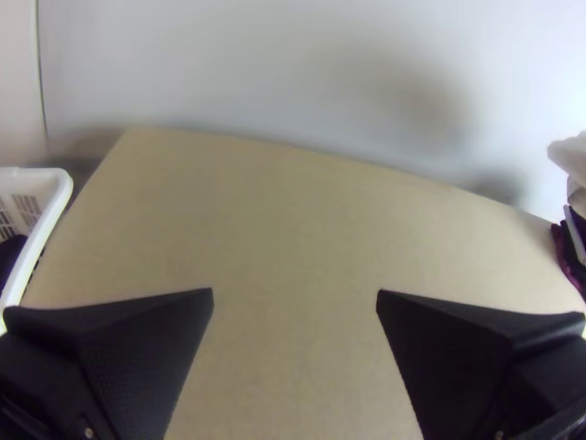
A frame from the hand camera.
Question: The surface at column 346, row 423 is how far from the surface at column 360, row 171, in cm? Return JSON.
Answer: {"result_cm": 38}

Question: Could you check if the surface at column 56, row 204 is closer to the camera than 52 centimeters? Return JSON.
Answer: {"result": true}

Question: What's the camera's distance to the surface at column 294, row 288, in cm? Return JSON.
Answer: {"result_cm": 28}

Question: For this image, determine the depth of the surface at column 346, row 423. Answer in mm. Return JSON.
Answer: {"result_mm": 190}

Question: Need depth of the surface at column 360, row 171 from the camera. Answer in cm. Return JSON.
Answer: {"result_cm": 46}

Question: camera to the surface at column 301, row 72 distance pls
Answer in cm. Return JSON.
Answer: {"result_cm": 46}

